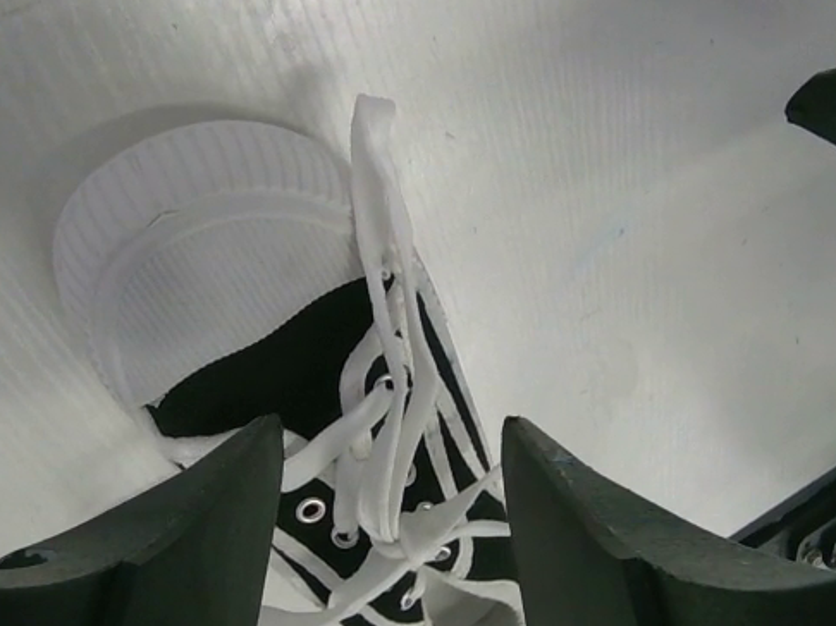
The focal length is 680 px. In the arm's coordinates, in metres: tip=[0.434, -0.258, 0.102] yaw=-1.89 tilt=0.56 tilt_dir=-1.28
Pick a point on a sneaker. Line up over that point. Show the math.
Sneaker: pixel (243, 282)
Going straight down, the gripper lands at: (317, 337)
Error right in the picture ≈ -0.017 m
Error up in the picture ≈ 0.021 m
Picture right, in the arm's axes = (cos(yaw), sin(yaw)) = (cos(-1.89), sin(-1.89)) = (-0.314, -0.949)
Picture up, in the arm's axes = (-sin(yaw), cos(yaw)) = (0.949, -0.314)
Move = error right × picture right + error up × picture up = -0.017 × (-0.314, -0.949) + 0.021 × (0.949, -0.314) = (0.025, 0.010) m
Goal = tip + move = (0.434, -0.258) + (0.025, 0.010) = (0.459, -0.248) m
Length of the move = √(0.025² + 0.010²) = 0.027 m
Lined up before the move (within 0.02 m)? 0.027 ≥ 0.02, so no
